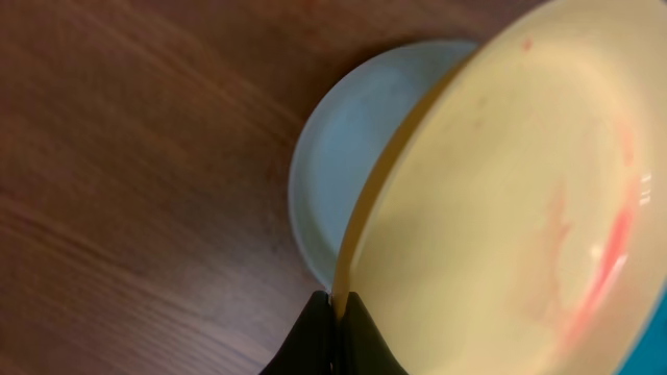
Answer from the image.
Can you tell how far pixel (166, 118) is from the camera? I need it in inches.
~8.9 inches

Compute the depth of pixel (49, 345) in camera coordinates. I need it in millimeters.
~258 millimeters

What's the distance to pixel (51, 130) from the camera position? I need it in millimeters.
~230 millimeters

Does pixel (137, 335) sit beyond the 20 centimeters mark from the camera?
Yes

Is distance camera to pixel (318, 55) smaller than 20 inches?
Yes

